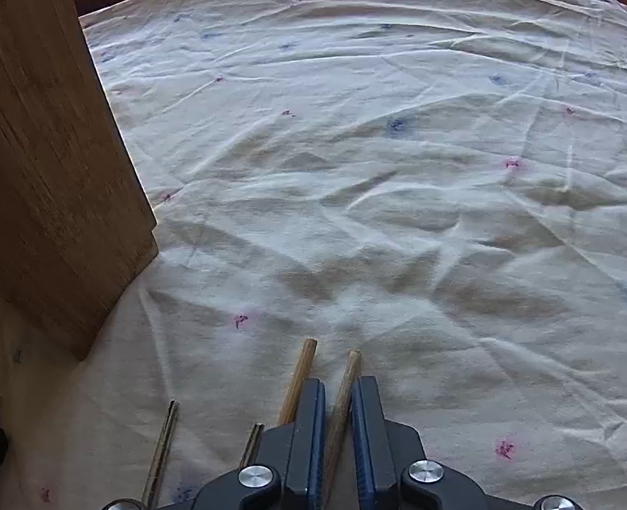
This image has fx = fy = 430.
> What's the distance from my viewpoint to pixel [351, 63]? Use a full sentence.
Judging by eye, pixel [351, 63] is 246 millimeters from the camera.
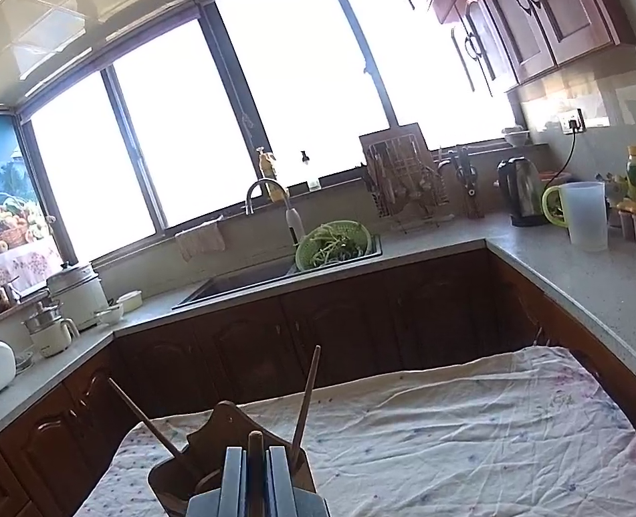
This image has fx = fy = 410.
> What's the distance from my viewpoint to pixel [479, 356]? Use a full sentence.
Judging by eye, pixel [479, 356] is 1325 millimeters from the camera.
